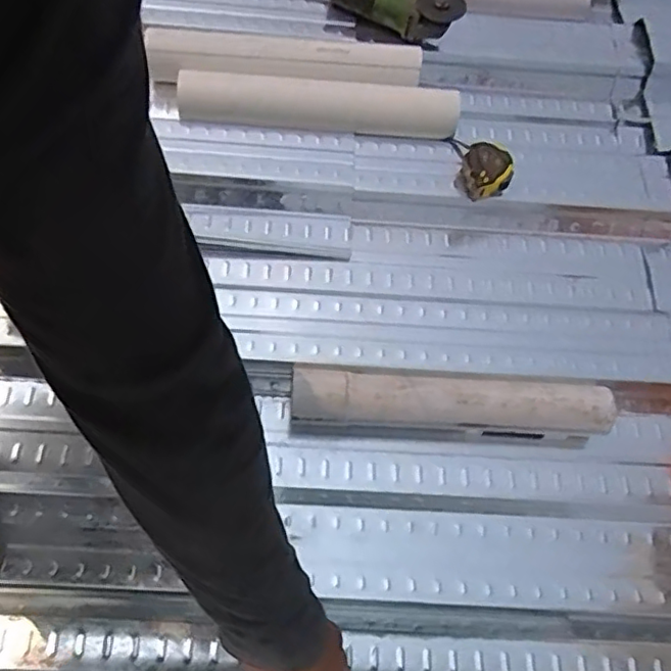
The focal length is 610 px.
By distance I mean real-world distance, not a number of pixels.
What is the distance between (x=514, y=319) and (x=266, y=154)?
1.698 feet

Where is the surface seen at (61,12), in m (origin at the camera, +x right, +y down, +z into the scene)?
(-0.087, -0.102, 0.192)

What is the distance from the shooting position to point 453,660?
32.31 inches

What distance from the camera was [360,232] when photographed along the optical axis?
1115 millimetres

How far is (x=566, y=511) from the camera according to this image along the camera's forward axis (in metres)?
0.890

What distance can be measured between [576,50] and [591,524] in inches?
38.00

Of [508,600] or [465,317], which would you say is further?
[465,317]

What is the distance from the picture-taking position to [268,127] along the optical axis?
1.137 metres

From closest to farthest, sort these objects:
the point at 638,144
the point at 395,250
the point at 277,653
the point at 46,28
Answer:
the point at 46,28
the point at 277,653
the point at 395,250
the point at 638,144

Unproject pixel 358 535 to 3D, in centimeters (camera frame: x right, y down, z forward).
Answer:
(3.1, 27.2, 82.9)

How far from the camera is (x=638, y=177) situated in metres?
1.209

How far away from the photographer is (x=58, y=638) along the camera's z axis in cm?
76.7

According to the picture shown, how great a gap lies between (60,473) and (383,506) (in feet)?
1.530

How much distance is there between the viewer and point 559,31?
4.302ft

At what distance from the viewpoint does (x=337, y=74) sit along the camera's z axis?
3.914ft

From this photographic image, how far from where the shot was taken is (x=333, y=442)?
3.104ft

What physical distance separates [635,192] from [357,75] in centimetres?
55.9

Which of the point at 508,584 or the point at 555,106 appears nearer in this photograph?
the point at 508,584

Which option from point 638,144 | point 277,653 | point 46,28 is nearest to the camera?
point 46,28

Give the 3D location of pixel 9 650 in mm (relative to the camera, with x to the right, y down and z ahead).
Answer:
(-422, 408, 754)

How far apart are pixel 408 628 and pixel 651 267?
0.774 metres

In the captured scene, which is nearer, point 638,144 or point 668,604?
point 668,604

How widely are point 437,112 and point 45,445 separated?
0.892 m
